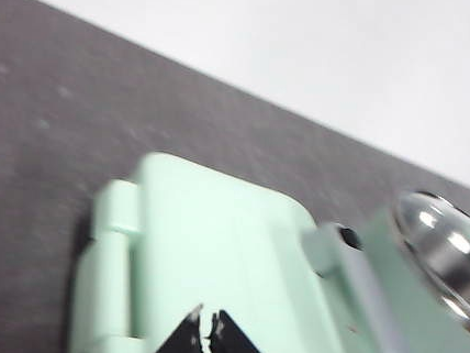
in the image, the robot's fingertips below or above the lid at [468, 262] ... below
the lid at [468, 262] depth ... 0.373 m
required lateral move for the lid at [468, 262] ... right
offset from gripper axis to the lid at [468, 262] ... 0.193 m right; 0.097 m down
